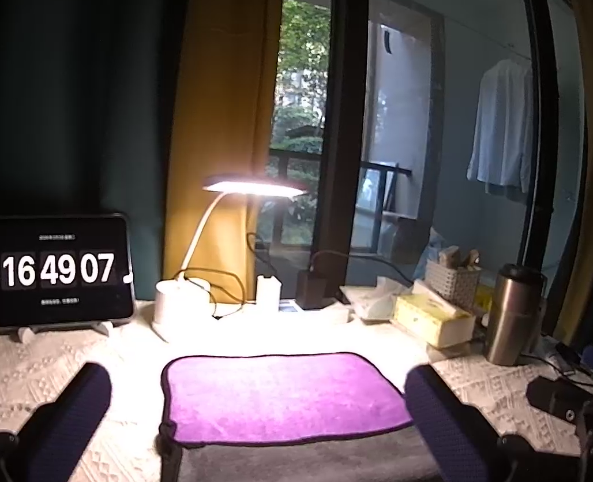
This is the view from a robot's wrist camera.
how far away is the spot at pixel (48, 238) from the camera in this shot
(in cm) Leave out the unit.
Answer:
46.3
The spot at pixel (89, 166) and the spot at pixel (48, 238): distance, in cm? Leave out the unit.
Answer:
14.0
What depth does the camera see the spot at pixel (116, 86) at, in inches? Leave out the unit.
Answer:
18.9
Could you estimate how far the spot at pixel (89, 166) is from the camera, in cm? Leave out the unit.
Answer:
51.5
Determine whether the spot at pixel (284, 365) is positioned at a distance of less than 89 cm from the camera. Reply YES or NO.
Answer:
YES.
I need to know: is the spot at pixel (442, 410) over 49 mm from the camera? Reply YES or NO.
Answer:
YES.
